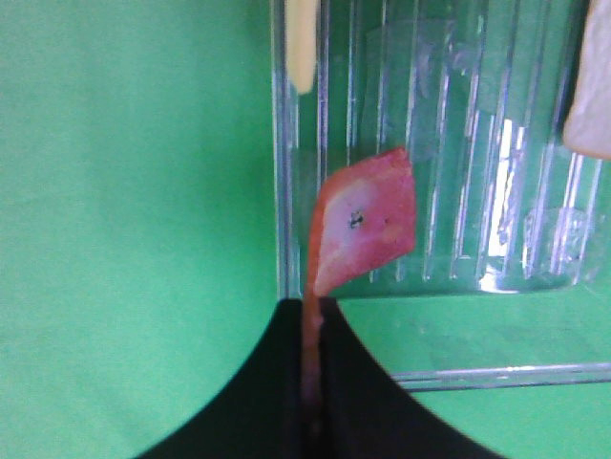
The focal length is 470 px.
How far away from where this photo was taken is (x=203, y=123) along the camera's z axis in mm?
170

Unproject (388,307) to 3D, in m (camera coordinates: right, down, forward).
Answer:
(0.036, 0.042, 0.200)

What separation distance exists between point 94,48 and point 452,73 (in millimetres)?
124

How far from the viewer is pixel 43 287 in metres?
0.18

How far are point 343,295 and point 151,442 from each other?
10.9 centimetres

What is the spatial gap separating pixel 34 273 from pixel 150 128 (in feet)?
0.24

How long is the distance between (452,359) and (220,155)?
0.358ft

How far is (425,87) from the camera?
17.1cm

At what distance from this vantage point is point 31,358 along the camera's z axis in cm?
19.5

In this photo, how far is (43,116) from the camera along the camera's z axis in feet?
0.54

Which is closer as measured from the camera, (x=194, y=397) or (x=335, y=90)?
(x=335, y=90)

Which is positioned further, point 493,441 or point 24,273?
point 493,441

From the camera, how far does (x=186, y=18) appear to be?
6.25 inches

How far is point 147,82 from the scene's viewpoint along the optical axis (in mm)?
164

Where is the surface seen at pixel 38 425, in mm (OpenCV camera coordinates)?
(-114, 93, 205)

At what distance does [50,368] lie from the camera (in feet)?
0.65

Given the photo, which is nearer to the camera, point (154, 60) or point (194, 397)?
point (154, 60)

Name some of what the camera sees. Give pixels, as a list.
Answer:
- bacon strip [363, 221]
